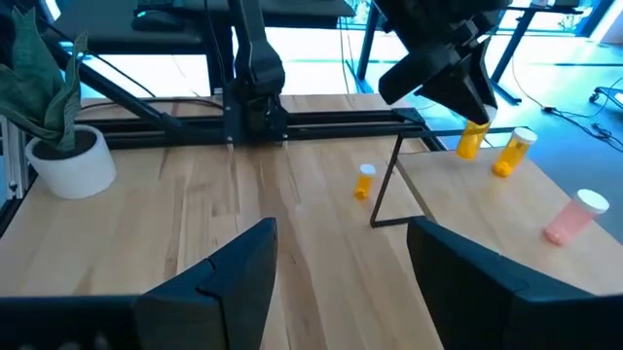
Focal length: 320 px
Question: The gripper must shift which way to line up with the pink bottle seen at column 589, row 204, left or right?
Answer: My answer: right.

Question: How much farther forward along the approach axis is the white cap seen at column 524, row 135 than the fingertips (meters)?
Answer: It's 0.263 meters.

Question: In which direction and by how much should the end effector translate sideways to align with the white cap seen at column 524, row 135 (meters)?
Answer: It comes to 0.229 meters to the right.

Question: Along the approach vector, what's the offset from the TCP to the pink bottle seen at column 589, row 204 (meters)?
Answer: I'd say 0.166 meters.

